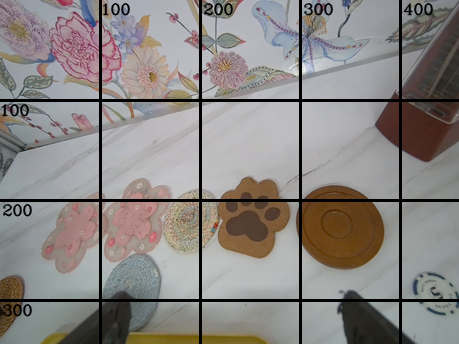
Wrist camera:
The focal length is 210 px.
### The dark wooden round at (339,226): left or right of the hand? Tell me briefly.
Pretty sure it's right.

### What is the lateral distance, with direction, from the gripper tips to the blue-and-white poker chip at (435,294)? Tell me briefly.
228 mm to the right or so.

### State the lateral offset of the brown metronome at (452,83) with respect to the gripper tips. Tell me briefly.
Looks like 254 mm to the right.

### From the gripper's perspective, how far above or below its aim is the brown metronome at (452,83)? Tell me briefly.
70 mm up in the tool frame.

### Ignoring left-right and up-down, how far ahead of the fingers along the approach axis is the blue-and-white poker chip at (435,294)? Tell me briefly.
About 96 mm along the axis.

